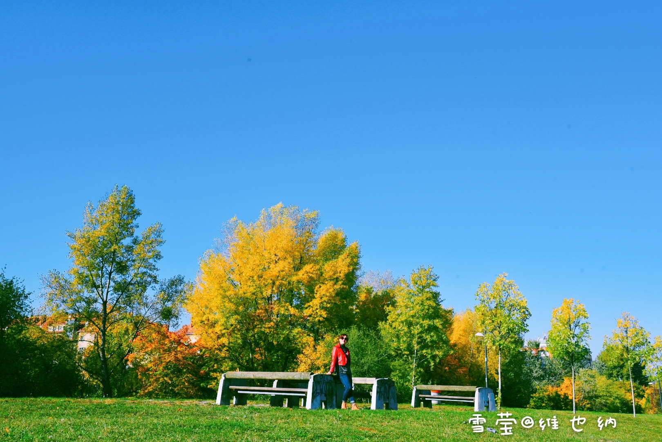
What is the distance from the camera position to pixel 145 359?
32.0 metres

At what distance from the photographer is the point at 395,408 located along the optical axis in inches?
496

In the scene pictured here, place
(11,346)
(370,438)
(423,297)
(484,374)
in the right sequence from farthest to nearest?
(484,374) → (423,297) → (11,346) → (370,438)

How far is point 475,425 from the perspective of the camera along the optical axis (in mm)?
10008

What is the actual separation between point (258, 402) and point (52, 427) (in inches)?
408

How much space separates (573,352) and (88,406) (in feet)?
83.6

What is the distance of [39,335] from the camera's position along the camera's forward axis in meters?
28.2

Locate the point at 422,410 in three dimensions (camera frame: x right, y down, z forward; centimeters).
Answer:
(253, 520, 1302)

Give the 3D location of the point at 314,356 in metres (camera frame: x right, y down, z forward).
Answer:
(-1.02, 8.35, 29.17)

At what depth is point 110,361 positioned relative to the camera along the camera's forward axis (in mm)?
34250

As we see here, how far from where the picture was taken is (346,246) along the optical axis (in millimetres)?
39375

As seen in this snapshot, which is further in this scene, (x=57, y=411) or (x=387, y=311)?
(x=387, y=311)

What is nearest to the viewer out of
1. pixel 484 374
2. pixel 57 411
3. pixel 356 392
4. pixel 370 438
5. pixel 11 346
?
pixel 370 438

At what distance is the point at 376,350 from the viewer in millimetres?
33781

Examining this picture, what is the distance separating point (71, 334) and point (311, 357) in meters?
15.3

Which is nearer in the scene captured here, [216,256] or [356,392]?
[356,392]

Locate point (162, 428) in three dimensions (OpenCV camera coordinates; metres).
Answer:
(-2.78, 3.42, 7.80)

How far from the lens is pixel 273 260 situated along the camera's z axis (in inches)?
1239

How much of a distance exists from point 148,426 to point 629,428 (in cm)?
1711

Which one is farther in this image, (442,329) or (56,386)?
(442,329)

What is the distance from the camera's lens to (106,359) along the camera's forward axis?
29.0 metres

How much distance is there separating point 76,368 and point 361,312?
22923 mm

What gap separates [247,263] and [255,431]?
23893 mm
